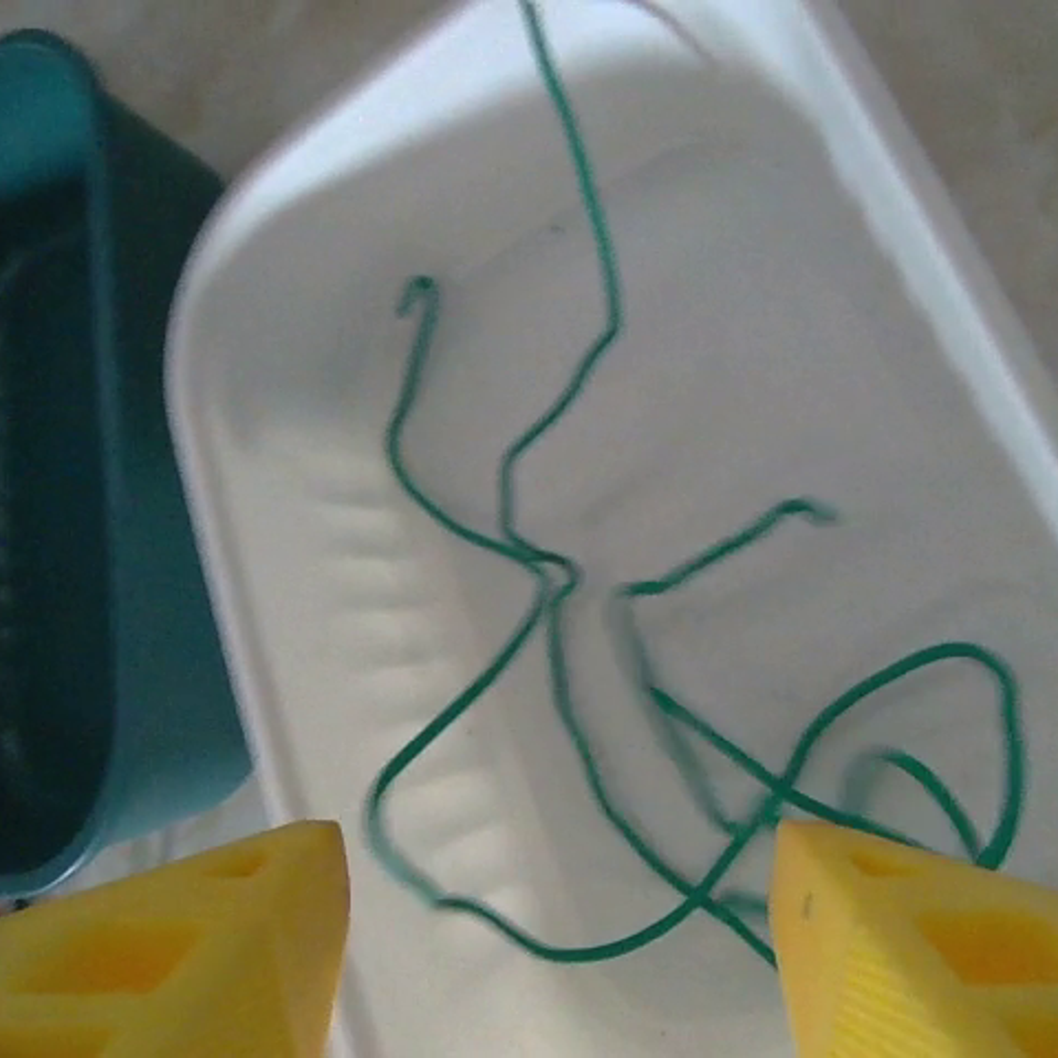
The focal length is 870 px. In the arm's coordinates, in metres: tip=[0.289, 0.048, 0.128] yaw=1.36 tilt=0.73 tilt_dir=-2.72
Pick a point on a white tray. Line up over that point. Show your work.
White tray: pixel (825, 347)
Spot straight below the gripper: (795, 747)
Error right in the image ≈ 0.010 m
Error up in the image ≈ 0.091 m
Image right, in the arm's axes = (cos(yaw), sin(yaw)) = (cos(1.36), sin(1.36)) = (0.209, 0.978)
Image up, in the arm's axes = (-sin(yaw), cos(yaw)) = (-0.978, 0.209)
Move = error right × image right + error up × image up = 0.010 × (0.209, 0.978) + 0.091 × (-0.978, 0.209) = (-0.087, 0.029) m
Target = tip + move = (0.289, 0.048) + (-0.087, 0.029) = (0.202, 0.077) m
Length of the move = √((-0.087)² + 0.029²) = 0.092 m
Lined up already (within 0.02 m)? 0.092 ≥ 0.02, so no
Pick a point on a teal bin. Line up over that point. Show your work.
Teal bin: pixel (40, 704)
Spot straight below the gripper: (795, 747)
Error right in the image ≈ -0.269 m
Error up in the image ≈ 0.002 m
Image right, in the arm's axes = (cos(yaw), sin(yaw)) = (cos(1.36), sin(1.36)) = (0.209, 0.978)
Image up, in the arm's axes = (-sin(yaw), cos(yaw)) = (-0.978, 0.209)
Move = error right × image right + error up × image up = -0.269 × (0.209, 0.978) + 0.002 × (-0.978, 0.209) = (-0.058, -0.263) m
Target = tip + move = (0.289, 0.048) + (-0.058, -0.263) = (0.231, -0.215) m
Length of the move = √((-0.058)² + (-0.263)²) = 0.269 m
Lined up already (within 0.02 m)? 0.269 ≥ 0.02, so no
